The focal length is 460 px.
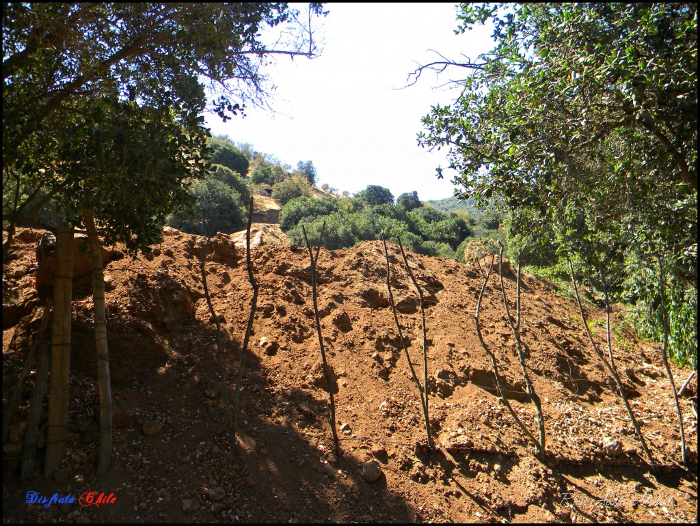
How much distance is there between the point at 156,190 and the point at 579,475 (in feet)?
15.2

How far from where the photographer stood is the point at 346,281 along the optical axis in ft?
23.2

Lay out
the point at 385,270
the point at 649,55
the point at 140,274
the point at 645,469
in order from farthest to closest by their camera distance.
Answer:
the point at 385,270 > the point at 140,274 > the point at 645,469 > the point at 649,55

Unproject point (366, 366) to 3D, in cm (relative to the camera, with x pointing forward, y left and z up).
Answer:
(538, -20, -122)

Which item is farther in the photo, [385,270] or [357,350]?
[385,270]

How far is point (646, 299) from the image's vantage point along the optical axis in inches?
217

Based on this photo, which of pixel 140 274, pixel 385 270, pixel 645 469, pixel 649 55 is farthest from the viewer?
pixel 385 270

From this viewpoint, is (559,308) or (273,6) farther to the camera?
(559,308)

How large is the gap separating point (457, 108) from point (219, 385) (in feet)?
13.1

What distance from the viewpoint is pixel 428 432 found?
425 cm

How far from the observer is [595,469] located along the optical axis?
14.1ft

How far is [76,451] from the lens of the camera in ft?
11.9

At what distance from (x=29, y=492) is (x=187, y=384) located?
1.54m

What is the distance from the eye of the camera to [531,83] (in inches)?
160

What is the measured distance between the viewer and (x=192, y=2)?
13.8 ft

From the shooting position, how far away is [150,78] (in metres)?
4.48

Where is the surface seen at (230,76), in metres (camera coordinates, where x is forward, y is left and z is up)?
(4.86, 1.28, 1.99)

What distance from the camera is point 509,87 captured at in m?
4.43

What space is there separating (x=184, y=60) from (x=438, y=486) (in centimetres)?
455

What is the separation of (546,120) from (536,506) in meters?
3.42

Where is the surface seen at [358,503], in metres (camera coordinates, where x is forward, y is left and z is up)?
(3.69, -0.07, -1.94)

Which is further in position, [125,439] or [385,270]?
[385,270]

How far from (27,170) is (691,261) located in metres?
5.52
